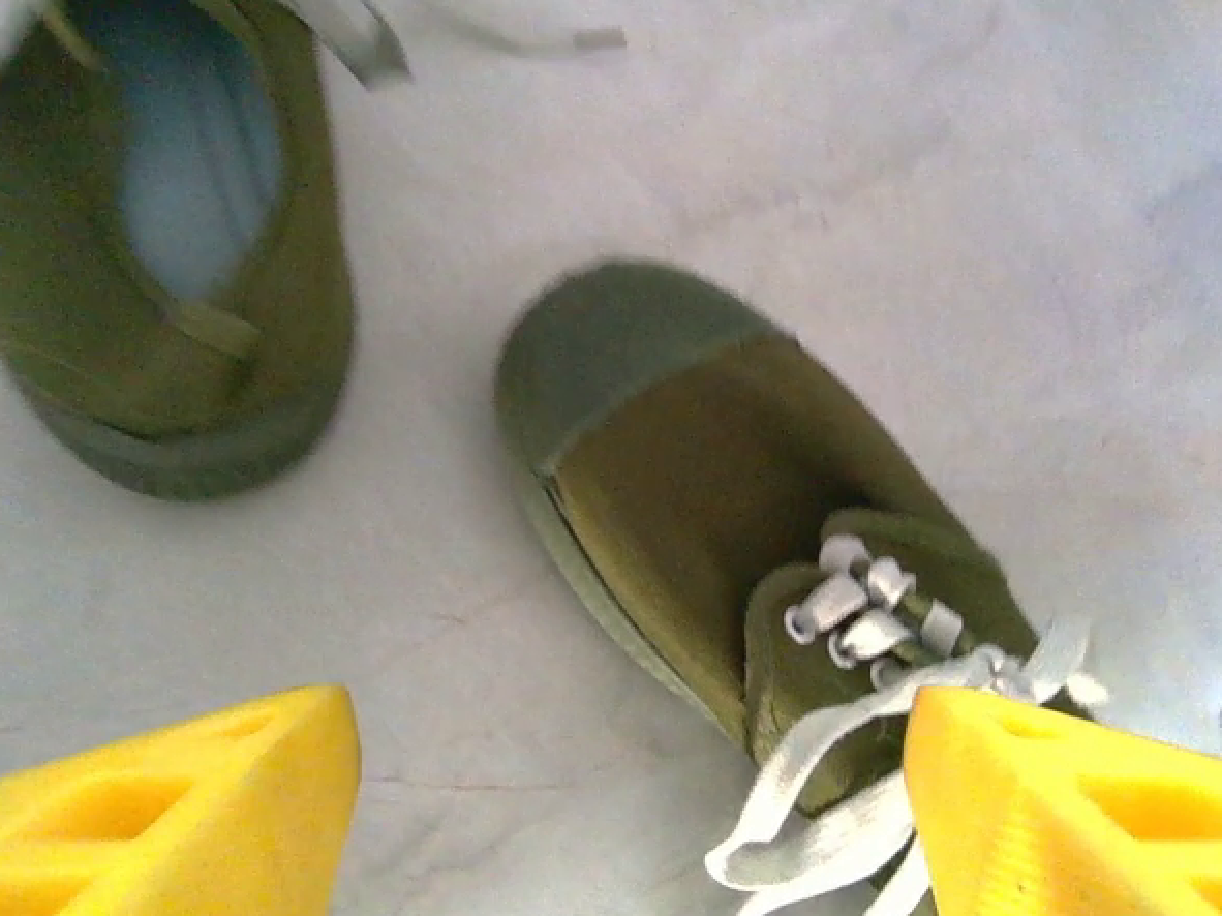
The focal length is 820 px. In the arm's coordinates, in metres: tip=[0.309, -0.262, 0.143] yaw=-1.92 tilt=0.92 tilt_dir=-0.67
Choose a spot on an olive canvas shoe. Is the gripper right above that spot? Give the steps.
Olive canvas shoe: at (732, 515)
Going straight down, the gripper lands at: (439, 753)
Gap right in the image ≈ 0.061 m
Gap up in the image ≈ 0.055 m
Image right, in the arm's axes = (cos(yaw), sin(yaw)) = (cos(-1.92), sin(-1.92)) = (-0.342, -0.940)
Image up, in the arm's axes = (-sin(yaw), cos(yaw)) = (0.940, -0.342)
Move = gap right × image right + gap up × image up = 0.061 × (-0.342, -0.940) + 0.055 × (0.940, -0.342) = (0.031, -0.076) m
Goal = tip + move = (0.309, -0.262) + (0.031, -0.076) = (0.340, -0.338) m
Distance to move = √(0.031² + (-0.076)²) = 0.082 m
Lined up (within 0.02 m)? 0.082 ≥ 0.02, so no
